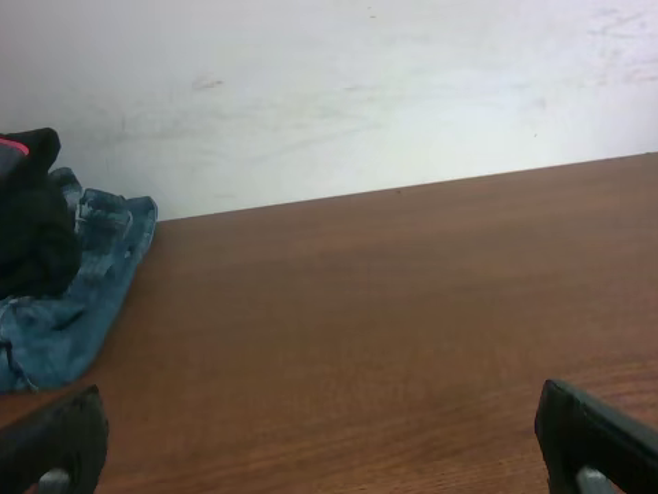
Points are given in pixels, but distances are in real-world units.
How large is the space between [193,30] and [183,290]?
304 millimetres

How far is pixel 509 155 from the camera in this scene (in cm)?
65.9

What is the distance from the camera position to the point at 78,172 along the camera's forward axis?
22.71 inches

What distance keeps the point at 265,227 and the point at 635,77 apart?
1.852 ft

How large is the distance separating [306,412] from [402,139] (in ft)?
1.387

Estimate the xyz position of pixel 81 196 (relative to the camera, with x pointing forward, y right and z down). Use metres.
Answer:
(0.451, -0.253, -0.051)

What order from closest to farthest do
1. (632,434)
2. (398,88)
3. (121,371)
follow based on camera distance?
(632,434)
(121,371)
(398,88)

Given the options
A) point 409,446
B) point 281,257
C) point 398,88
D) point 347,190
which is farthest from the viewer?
point 347,190

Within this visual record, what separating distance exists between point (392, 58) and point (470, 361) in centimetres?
39.9

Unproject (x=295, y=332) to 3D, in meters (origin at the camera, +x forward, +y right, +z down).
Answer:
(0.395, -0.030, 0.076)

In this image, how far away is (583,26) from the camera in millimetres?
587

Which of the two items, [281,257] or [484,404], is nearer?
[484,404]

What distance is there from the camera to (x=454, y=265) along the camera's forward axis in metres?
0.467

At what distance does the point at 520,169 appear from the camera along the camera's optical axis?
0.671 metres

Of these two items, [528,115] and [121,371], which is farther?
[528,115]

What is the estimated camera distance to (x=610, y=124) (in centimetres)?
65.9

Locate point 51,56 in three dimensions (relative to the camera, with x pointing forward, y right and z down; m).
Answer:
(0.511, -0.322, -0.220)

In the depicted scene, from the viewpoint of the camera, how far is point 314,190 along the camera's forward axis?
2.092 feet

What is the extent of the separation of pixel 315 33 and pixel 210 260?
302mm

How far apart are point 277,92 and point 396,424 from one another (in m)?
0.428

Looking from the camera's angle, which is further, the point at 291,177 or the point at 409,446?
the point at 291,177

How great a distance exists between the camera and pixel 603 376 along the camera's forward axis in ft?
1.053

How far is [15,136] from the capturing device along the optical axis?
1.387 feet
